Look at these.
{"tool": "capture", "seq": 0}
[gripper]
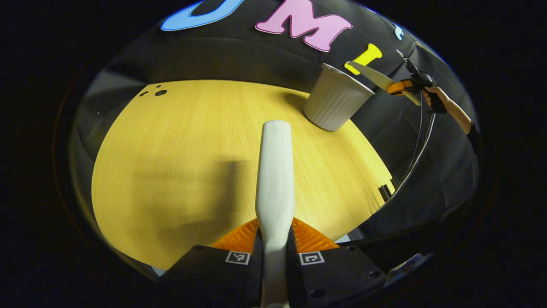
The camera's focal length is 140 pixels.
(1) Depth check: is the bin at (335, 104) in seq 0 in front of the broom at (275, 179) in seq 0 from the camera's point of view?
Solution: No
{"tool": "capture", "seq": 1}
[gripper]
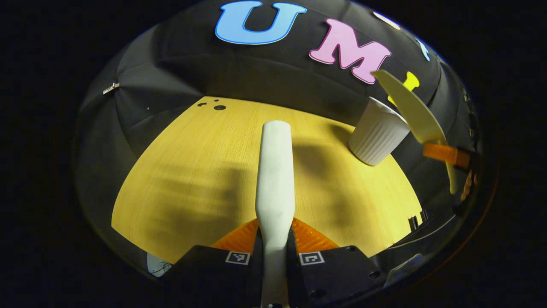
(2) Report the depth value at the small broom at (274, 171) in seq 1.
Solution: 4.8 inches
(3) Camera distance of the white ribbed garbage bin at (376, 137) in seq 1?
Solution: 15.3 inches
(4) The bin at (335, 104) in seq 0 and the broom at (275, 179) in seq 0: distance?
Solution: 15.9 inches
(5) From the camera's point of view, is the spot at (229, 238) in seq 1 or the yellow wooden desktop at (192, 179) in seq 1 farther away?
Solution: The yellow wooden desktop at (192, 179) in seq 1
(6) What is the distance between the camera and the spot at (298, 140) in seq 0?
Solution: 16.0 inches
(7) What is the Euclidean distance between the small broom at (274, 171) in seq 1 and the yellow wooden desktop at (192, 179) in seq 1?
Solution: 9.2 inches
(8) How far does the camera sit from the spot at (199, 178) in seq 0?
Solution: 9.3 inches
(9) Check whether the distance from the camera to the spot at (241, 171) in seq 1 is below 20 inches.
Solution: Yes
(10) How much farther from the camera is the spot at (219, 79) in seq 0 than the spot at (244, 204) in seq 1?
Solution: 9.9 inches
